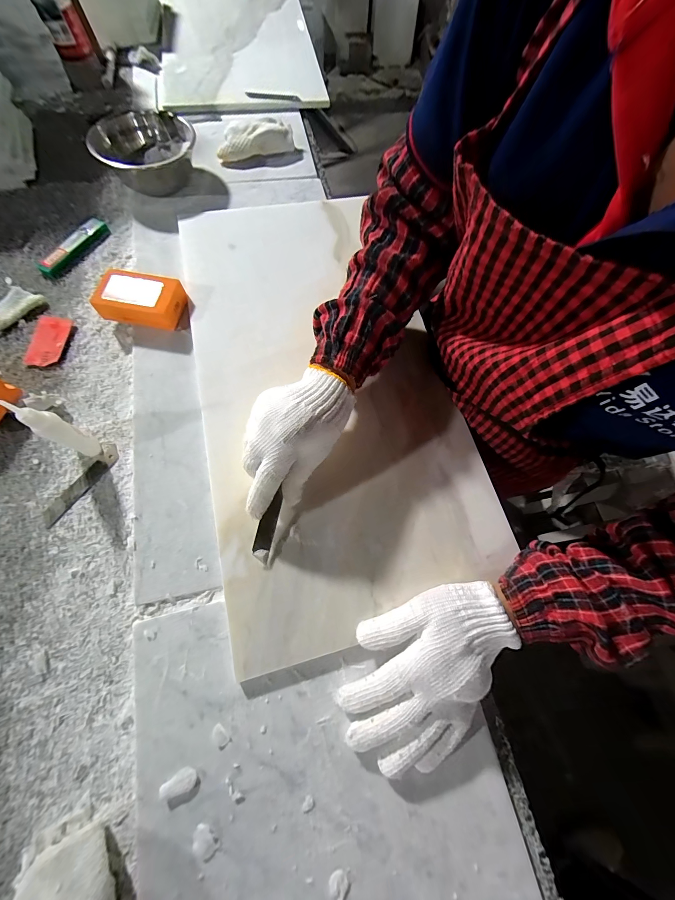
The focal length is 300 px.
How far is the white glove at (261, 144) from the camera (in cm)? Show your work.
Edge pixels: (216, 152), (294, 140)
Actual span ~ 13.4 cm
Span in the image = sqrt((294 - 216)**2 + (152 - 140)**2) = 79 px
Depth = focal length * actual span / span in the image = 300 * 13.4 / 79 = 50.9 cm
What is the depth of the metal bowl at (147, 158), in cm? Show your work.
Edge pixels: (85, 143), (195, 143)
Actual span ~ 17.3 cm
Span in the image = 195 - 85 = 110 px
Depth = focal length * actual span / span in the image = 300 * 17.3 / 110 = 47.2 cm
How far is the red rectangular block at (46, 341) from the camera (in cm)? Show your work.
Edge pixels: (59, 317), (39, 368)
Actual span ~ 7.1 cm
Span in the image = sqrt((59 - 39)**2 + (368 - 317)**2) = 55 px
Depth = focal length * actual span / span in the image = 300 * 7.1 / 55 = 38.7 cm
